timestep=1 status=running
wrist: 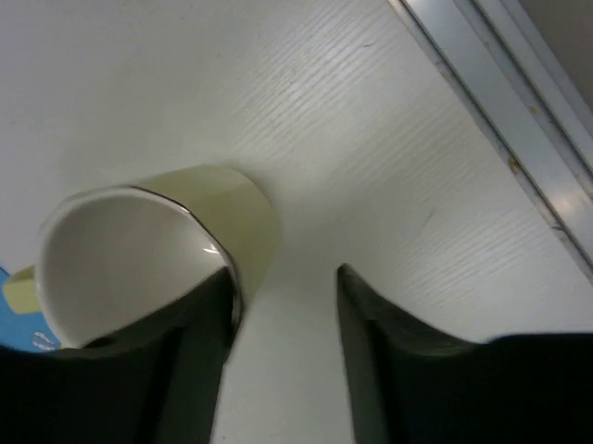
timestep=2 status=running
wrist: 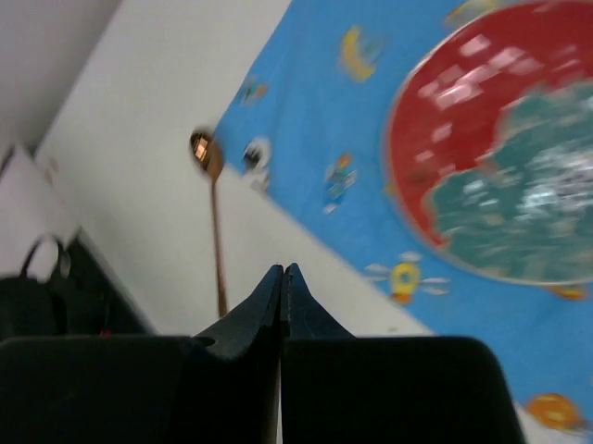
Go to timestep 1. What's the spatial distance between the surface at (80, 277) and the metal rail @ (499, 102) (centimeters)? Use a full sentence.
Taking depth into account, the surface at (80, 277) and the metal rail @ (499, 102) are 23.4 centimeters apart.

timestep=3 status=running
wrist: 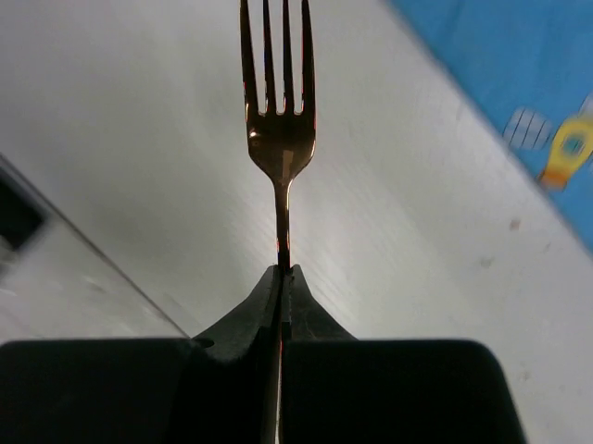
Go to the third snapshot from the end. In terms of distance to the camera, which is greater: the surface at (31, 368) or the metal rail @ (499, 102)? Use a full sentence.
Between the surface at (31, 368) and the metal rail @ (499, 102), the object deeper in the scene is the metal rail @ (499, 102).

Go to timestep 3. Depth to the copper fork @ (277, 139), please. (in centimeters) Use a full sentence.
From the lens, the copper fork @ (277, 139) is about 12.9 centimeters away.

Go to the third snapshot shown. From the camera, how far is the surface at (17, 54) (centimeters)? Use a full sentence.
Seen from the camera, the surface at (17, 54) lies at a depth of 19.2 centimeters.

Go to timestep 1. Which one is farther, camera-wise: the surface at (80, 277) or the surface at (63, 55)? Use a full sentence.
Between the surface at (80, 277) and the surface at (63, 55), the object deeper in the scene is the surface at (63, 55).

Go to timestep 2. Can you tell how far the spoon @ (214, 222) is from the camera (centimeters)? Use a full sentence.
From the look of it, the spoon @ (214, 222) is 40.3 centimeters from the camera.

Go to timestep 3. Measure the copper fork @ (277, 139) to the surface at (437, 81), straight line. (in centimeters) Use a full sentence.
The Euclidean distance from the copper fork @ (277, 139) to the surface at (437, 81) measures 10.1 centimeters.

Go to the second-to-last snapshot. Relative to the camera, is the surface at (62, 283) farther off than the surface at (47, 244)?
No.

